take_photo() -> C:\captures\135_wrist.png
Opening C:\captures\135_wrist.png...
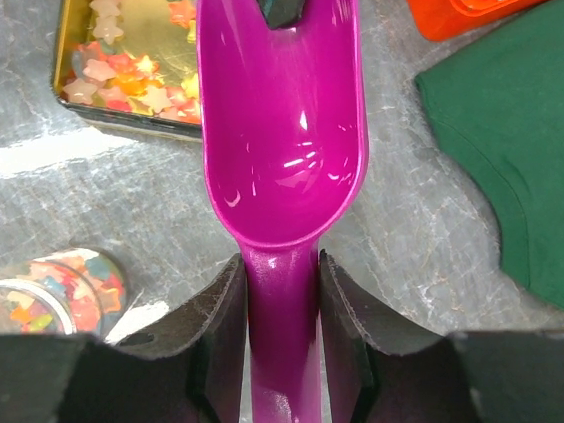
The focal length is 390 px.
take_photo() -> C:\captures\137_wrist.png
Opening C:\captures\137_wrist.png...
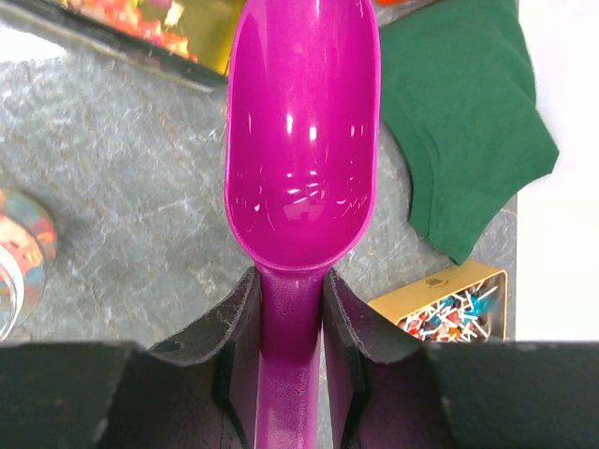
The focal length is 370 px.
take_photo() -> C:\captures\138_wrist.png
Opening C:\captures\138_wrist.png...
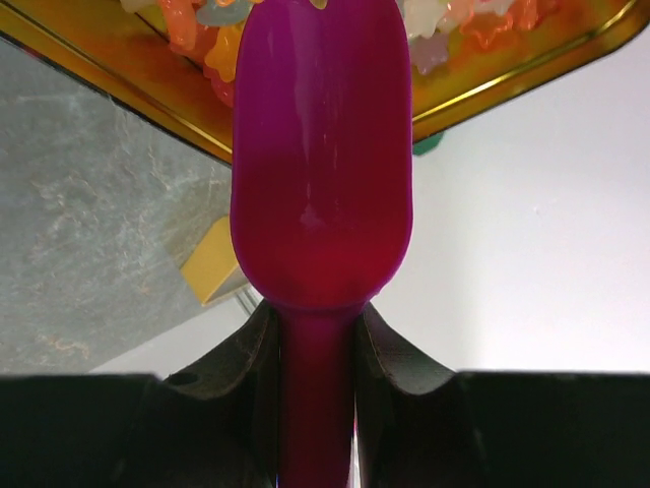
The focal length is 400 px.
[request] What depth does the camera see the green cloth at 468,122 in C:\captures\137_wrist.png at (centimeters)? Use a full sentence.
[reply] The scene depth at the green cloth at 468,122 in C:\captures\137_wrist.png is 42 centimetres.
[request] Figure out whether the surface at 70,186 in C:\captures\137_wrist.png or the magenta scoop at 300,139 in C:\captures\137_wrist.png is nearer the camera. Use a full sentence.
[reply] Out of the magenta scoop at 300,139 in C:\captures\137_wrist.png and the surface at 70,186 in C:\captures\137_wrist.png, closest to the camera is the magenta scoop at 300,139 in C:\captures\137_wrist.png.
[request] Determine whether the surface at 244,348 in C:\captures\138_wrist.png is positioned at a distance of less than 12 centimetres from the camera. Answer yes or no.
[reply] yes
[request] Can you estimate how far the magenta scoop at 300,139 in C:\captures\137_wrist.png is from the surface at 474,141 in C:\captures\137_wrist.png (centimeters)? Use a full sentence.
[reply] The estimated distance from the magenta scoop at 300,139 in C:\captures\137_wrist.png to the surface at 474,141 in C:\captures\137_wrist.png is 35 centimetres.
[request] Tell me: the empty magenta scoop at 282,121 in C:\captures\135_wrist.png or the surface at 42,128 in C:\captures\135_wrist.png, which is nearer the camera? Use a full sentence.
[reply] When the empty magenta scoop at 282,121 in C:\captures\135_wrist.png and the surface at 42,128 in C:\captures\135_wrist.png are compared by distance to the camera, the closer is the empty magenta scoop at 282,121 in C:\captures\135_wrist.png.
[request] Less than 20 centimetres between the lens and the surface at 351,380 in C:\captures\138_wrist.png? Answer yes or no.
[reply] yes
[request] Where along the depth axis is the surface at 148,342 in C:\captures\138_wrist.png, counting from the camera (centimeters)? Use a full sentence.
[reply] The z-distance from the camera to the surface at 148,342 in C:\captures\138_wrist.png is 71 centimetres.
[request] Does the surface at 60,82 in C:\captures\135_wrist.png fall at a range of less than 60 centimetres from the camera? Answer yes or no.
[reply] yes
